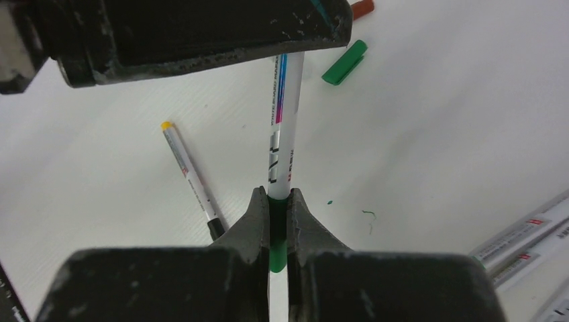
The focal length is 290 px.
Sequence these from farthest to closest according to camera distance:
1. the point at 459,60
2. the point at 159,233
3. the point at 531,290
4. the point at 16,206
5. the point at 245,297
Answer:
the point at 16,206 > the point at 159,233 > the point at 459,60 > the point at 531,290 > the point at 245,297

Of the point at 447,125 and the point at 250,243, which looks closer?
the point at 250,243

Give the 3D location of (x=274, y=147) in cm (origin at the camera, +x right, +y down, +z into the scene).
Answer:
(-0.3, -0.6, 11.7)

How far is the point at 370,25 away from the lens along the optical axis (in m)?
0.236

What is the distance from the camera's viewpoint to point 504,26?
0.698 feet

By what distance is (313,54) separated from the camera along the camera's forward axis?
244 millimetres

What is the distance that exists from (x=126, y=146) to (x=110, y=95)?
58 millimetres

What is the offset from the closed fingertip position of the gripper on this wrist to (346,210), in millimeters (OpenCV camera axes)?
(50, 21, 73)

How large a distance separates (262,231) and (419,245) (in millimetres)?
163

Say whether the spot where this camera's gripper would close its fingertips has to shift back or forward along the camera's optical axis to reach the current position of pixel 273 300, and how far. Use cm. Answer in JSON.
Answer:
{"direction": "back", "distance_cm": 7.2}

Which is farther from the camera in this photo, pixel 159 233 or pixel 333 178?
pixel 159 233

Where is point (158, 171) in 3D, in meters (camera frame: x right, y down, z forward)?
(-0.114, 0.008, 0.265)

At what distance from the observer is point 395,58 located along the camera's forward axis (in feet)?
0.748

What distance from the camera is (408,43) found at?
227 mm

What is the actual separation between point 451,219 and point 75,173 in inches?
13.32

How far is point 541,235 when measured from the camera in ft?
0.617

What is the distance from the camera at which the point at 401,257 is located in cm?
3.4

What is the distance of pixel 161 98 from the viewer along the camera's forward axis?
27.4 centimetres

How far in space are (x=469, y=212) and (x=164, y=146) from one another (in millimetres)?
255

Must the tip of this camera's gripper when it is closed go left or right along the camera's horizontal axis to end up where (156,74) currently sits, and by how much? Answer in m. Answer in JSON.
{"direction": "left", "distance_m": 0.027}

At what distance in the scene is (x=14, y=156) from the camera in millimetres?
308

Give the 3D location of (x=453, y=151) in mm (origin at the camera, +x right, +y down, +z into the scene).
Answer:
(125, -8, 210)

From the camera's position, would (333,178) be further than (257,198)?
Yes

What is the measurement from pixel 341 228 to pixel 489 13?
0.197m

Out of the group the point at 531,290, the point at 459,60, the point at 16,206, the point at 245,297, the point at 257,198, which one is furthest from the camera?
the point at 16,206

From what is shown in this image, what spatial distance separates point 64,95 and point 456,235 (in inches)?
15.22

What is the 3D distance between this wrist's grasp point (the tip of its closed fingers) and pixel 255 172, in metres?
0.097
